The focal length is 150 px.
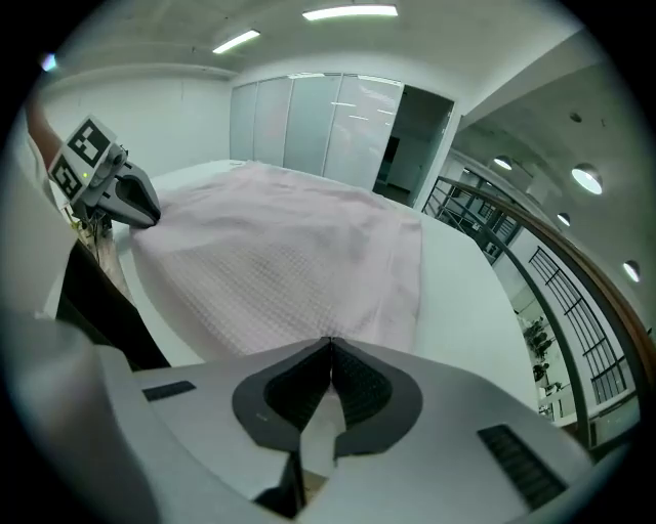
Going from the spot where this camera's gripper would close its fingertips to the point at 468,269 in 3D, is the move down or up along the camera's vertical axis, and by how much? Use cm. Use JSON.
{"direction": "up", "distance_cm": 4.2}

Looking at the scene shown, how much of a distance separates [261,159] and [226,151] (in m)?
1.50

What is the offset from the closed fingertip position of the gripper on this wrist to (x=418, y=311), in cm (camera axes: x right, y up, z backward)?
(12.0, -0.9, -7.8)

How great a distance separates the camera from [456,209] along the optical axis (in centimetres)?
436.7

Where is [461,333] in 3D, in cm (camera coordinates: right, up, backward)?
(17.9, -9.5, -16.7)

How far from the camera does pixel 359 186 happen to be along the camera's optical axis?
113.70 inches

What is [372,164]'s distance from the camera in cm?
253.7

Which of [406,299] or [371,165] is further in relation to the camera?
[371,165]

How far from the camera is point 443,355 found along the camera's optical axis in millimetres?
145

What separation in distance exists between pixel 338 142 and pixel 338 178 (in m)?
0.71

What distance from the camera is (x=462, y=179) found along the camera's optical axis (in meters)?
4.04

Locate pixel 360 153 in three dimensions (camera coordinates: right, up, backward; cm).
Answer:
(50.8, 210.6, -249.7)

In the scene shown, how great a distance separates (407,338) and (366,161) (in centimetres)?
319.0

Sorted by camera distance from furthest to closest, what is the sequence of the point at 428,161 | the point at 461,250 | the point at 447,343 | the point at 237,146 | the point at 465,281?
the point at 237,146 > the point at 428,161 > the point at 461,250 > the point at 465,281 > the point at 447,343

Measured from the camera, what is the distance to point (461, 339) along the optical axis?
16.0 centimetres

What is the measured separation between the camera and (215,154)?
3.20m

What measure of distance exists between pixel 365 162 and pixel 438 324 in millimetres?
3168

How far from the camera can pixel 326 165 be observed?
287.2 cm

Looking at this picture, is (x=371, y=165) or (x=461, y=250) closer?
(x=461, y=250)

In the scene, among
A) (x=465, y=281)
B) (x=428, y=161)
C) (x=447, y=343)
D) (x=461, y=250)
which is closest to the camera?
(x=447, y=343)

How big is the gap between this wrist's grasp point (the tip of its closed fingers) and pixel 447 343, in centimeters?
16.5

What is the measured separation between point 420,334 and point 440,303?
0.237ft

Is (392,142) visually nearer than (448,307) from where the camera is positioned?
No

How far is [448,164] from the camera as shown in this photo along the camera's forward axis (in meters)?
3.78

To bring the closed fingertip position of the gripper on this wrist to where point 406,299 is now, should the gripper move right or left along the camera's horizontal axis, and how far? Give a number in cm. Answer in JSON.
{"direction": "right", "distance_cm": 10.6}

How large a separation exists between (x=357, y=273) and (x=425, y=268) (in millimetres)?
148

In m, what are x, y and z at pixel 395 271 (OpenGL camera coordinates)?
(0.091, -0.010, -0.217)
